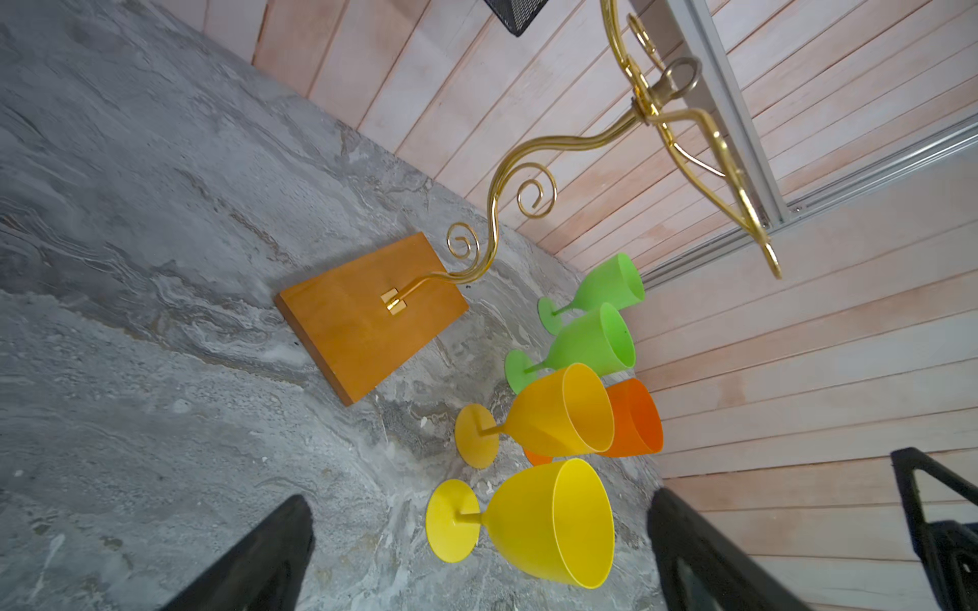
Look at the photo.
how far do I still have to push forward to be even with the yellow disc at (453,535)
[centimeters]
15.9 cm.
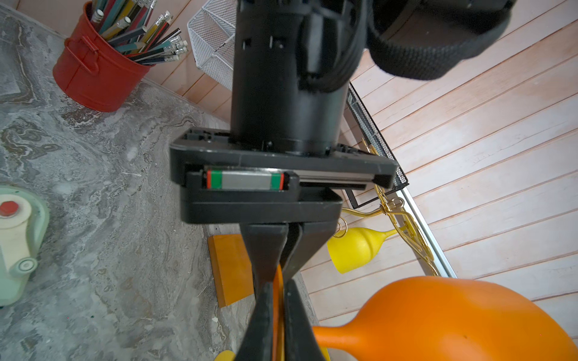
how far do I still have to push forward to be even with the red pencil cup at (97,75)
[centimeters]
26.4 cm.
